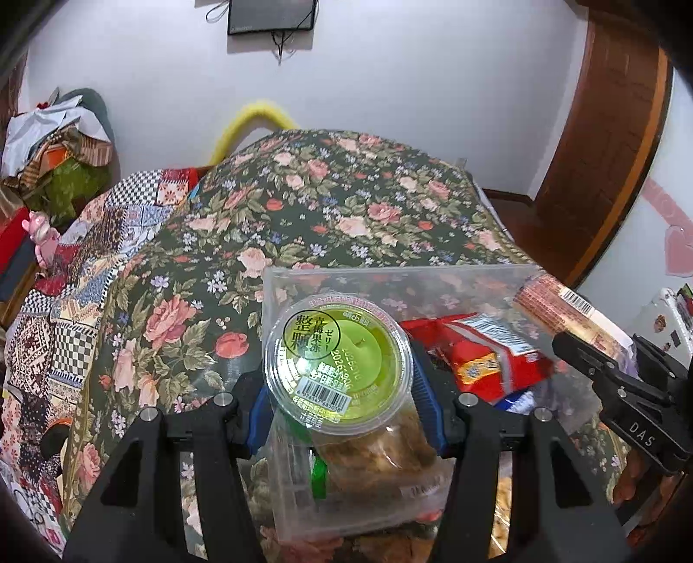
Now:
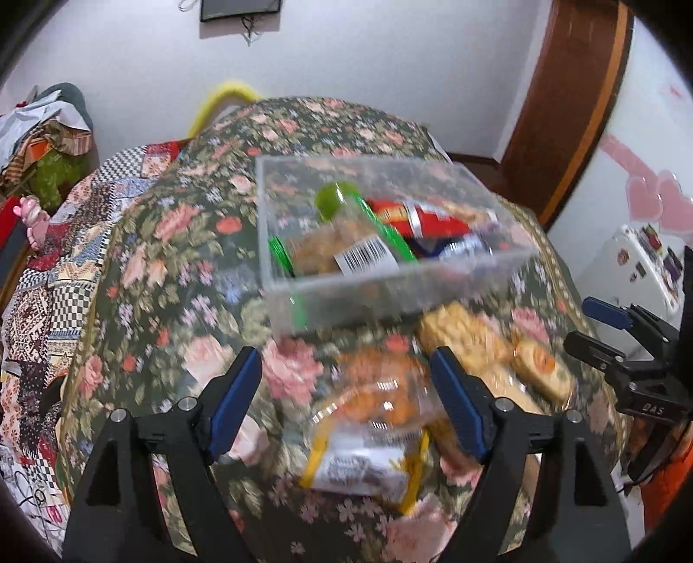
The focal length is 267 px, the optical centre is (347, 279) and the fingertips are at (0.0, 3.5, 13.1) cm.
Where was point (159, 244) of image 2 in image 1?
[149, 350]
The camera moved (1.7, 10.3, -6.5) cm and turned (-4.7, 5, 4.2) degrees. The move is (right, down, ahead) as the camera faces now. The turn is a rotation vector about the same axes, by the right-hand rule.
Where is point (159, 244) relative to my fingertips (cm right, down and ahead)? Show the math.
Same point in image 1: (149, 350)
Lens distortion: too large to triangulate
Depth by eye ~ 24.0 cm
Right of the camera ~ -20.8 cm
Down from the camera ~ -4.0 cm
Offset = (right, down, depth) - fingertips = (-20.8, -4.0, 24.0) - (0.0, 3.5, 13.1) = (-20.8, -7.5, 10.9) cm
If I closed now, would that point be between the fingertips? no
